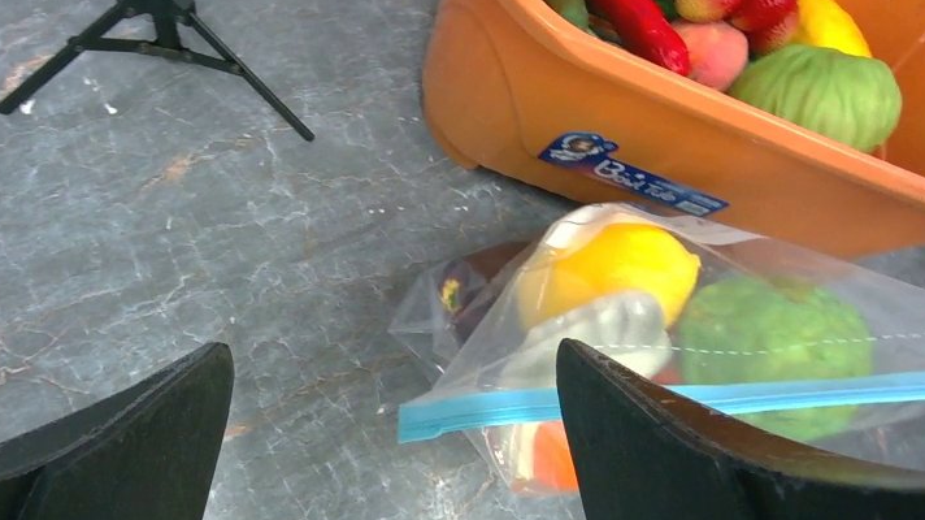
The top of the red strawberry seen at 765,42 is 0.094 m above the tabletop.
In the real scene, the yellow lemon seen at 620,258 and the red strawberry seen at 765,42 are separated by 0.266 m, point to point.
